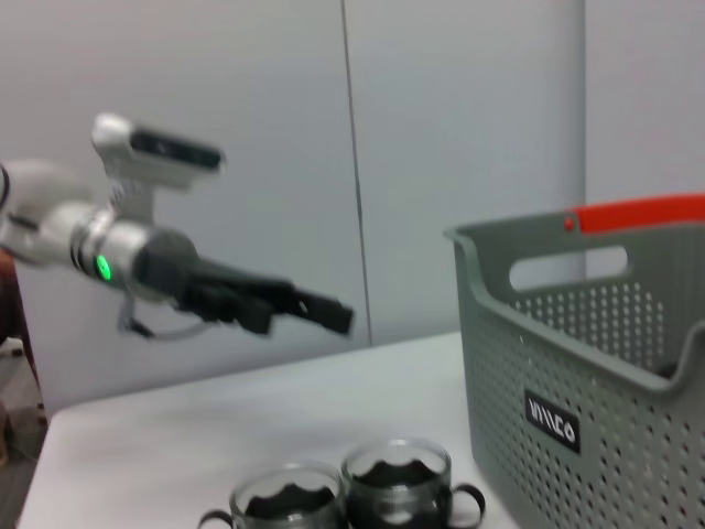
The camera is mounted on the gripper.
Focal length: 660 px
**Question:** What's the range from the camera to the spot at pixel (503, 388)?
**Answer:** 0.445 metres.

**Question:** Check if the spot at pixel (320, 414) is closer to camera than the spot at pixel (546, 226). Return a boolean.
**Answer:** False

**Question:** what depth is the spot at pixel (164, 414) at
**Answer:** 0.710 metres.

